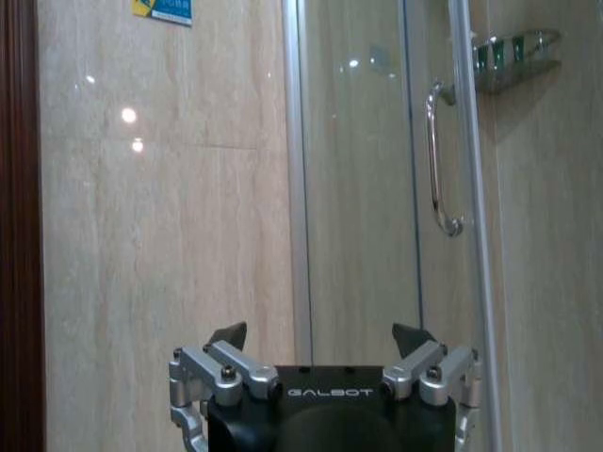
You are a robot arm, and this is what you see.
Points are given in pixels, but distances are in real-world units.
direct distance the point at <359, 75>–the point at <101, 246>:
22.1 inches
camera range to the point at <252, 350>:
27.9 inches
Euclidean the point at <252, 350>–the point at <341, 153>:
15.3 inches
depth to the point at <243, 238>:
28.4 inches
